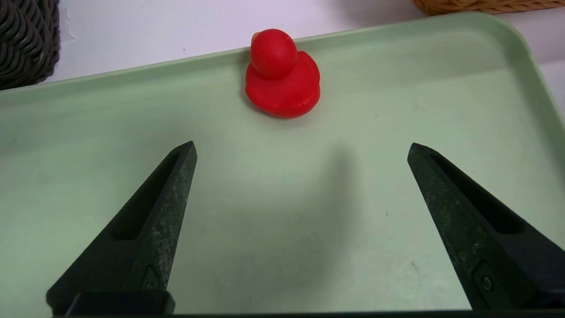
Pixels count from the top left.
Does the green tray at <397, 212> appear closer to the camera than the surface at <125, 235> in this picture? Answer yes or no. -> no
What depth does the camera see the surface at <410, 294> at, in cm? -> ~15.7 centimeters
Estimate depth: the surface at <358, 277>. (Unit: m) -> ~0.160 meters
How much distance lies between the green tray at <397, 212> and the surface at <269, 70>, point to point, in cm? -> ~11.2 centimeters
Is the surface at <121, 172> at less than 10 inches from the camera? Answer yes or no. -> yes
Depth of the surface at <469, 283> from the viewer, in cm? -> ~8.4 centimeters
